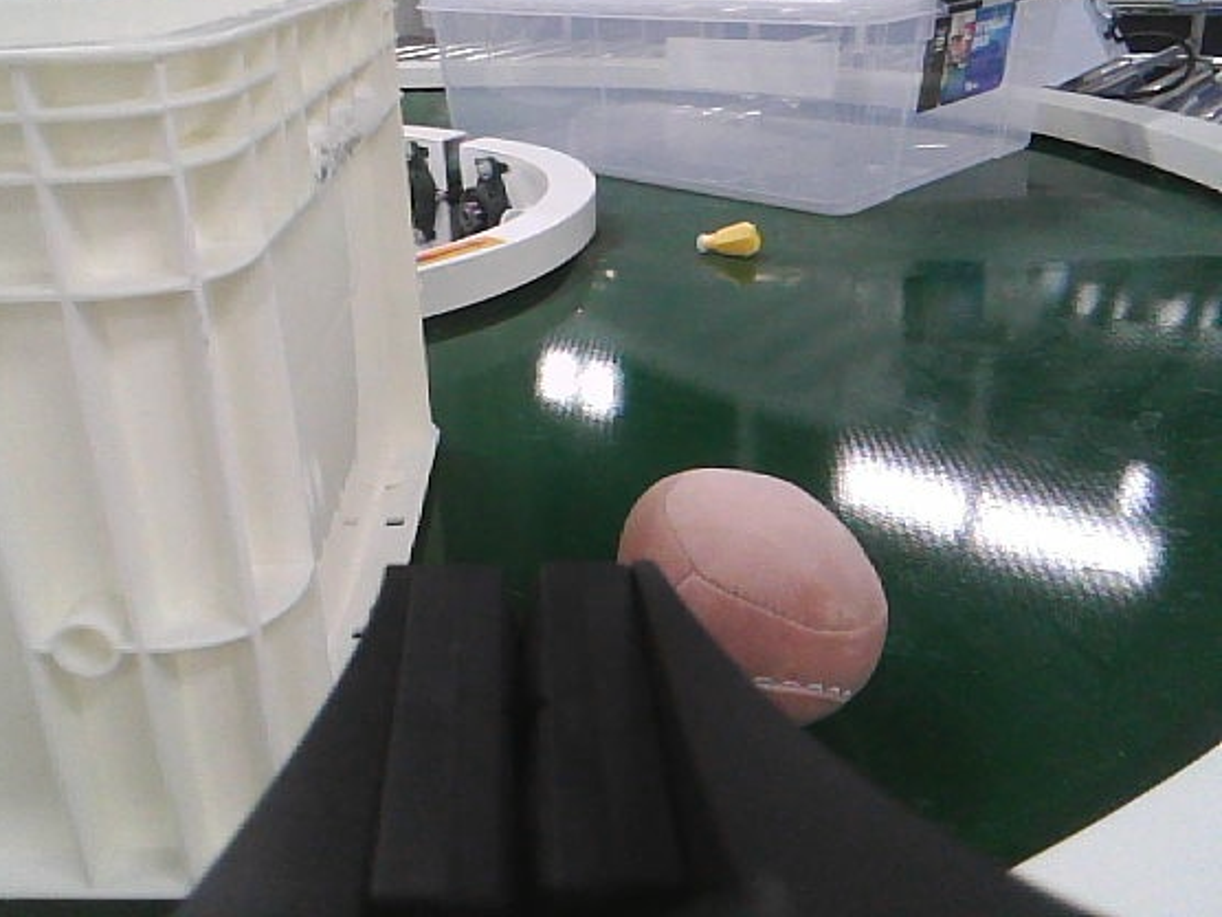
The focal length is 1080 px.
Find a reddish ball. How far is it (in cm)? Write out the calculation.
Position in the image: (765, 583)
Endpoints: (661, 480), (874, 671)
Span in pixels = √((874 - 661)² + (671 - 480)²) = 286 px
True span ≈ 8.3 cm
Distance = focal length · true span / span in pixels = 1080 · 8.3 / 286 = 31.3 cm
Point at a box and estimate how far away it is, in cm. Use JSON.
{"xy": [104, 414], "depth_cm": 23.5}
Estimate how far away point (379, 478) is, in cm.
48.1
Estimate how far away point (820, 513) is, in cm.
33.5
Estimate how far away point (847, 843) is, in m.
0.071
